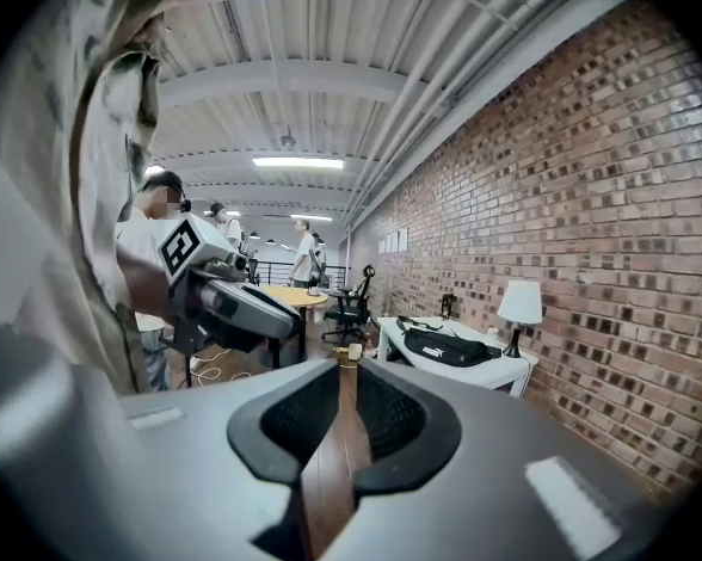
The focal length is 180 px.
(1) depth from camera for the surface at column 297, row 295
[cm] Round it.
Solution: 186
(2) How far away does the surface at column 196, row 381 sit from the point where this was shot? [cm] Round it.
Solution: 118
(3) If I'm looking through this camera, how far away is the surface at column 211, row 191? [cm] Round it.
Solution: 381
(4) Can you tell if the surface at column 419, row 377 is closer to the camera than the bag @ column 445, row 349?
Solution: Yes.
